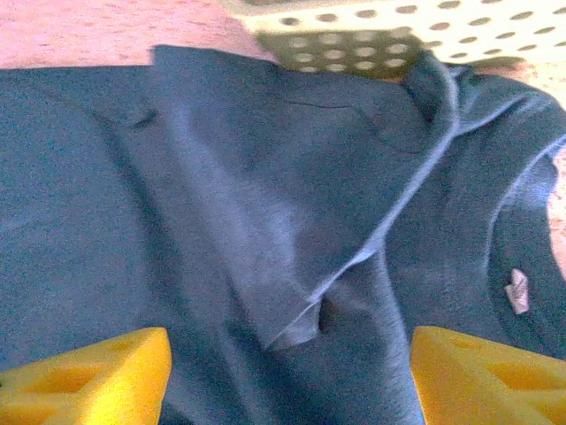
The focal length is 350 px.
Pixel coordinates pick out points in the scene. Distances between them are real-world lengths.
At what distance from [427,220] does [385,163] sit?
0.054 meters

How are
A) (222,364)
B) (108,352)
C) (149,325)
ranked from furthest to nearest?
(149,325) > (222,364) > (108,352)

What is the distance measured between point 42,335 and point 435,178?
274mm

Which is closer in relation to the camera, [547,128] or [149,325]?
[547,128]

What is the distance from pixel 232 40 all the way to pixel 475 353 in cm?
21.7

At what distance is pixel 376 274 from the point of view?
0.553ft

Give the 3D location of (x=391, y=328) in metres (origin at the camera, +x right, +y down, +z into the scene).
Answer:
(0.051, 0.054, 0.166)

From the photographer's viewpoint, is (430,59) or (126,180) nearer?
(430,59)

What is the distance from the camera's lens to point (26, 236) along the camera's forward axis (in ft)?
0.806

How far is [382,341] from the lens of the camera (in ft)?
0.541

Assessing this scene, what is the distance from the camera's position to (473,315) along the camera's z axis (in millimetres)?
179

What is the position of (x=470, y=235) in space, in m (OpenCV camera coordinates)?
(0.099, 0.010, 0.182)

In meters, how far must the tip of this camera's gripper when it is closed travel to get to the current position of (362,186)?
0.082

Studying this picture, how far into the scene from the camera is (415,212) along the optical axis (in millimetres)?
189

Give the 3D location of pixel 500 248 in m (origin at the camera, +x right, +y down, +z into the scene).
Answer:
(0.112, 0.017, 0.178)

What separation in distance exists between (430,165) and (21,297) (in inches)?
10.93

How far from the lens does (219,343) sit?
206 mm

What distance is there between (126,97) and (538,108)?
0.799 ft

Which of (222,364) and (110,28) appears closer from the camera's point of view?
(222,364)

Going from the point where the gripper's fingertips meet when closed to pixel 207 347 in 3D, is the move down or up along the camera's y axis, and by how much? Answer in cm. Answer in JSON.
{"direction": "down", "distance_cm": 4.4}

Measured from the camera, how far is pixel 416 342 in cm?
9.0

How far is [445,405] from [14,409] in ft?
0.274

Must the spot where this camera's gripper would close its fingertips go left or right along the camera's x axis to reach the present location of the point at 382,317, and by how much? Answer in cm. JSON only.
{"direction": "right", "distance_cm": 4.6}

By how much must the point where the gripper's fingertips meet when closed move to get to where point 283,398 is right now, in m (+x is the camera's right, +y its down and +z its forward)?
(-0.002, 0.062, 0.090)

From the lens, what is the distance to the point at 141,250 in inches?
8.85

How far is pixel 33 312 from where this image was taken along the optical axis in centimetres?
24.0

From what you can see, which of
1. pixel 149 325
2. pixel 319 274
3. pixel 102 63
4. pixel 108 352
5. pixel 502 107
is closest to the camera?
pixel 108 352
